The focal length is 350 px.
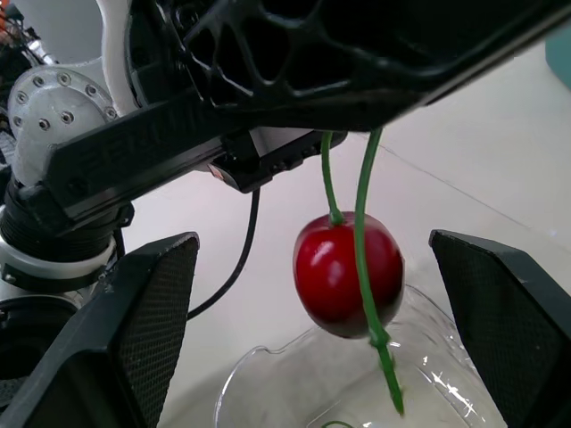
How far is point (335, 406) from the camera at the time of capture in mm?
254

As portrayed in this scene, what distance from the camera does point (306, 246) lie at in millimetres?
90

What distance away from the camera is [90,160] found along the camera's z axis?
7.8 centimetres

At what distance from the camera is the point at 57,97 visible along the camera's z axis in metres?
0.15

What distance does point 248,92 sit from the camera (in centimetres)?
6.5

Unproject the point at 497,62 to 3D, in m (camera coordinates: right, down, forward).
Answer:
(0.027, -0.019, 0.044)

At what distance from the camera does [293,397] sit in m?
0.27

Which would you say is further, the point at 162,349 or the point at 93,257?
the point at 93,257

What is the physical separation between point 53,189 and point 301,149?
0.06 metres

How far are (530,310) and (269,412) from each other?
255 millimetres

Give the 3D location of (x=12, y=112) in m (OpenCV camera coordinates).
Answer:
(-0.124, -0.046, 0.155)

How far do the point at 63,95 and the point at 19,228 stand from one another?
0.266 ft

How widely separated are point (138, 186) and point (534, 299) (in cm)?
8.5

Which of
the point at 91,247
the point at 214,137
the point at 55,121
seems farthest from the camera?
the point at 91,247

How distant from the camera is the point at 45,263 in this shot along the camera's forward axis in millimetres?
195

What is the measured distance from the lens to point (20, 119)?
0.16 m

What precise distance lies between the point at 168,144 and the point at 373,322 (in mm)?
63

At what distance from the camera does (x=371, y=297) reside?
78 millimetres

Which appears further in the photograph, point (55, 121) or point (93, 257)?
point (93, 257)

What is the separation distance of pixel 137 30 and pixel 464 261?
0.331 feet

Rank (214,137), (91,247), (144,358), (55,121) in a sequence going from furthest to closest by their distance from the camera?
1. (91,247)
2. (55,121)
3. (214,137)
4. (144,358)

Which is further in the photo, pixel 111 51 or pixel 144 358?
pixel 111 51

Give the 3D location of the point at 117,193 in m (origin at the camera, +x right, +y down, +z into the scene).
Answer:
(-0.040, -0.005, 0.082)
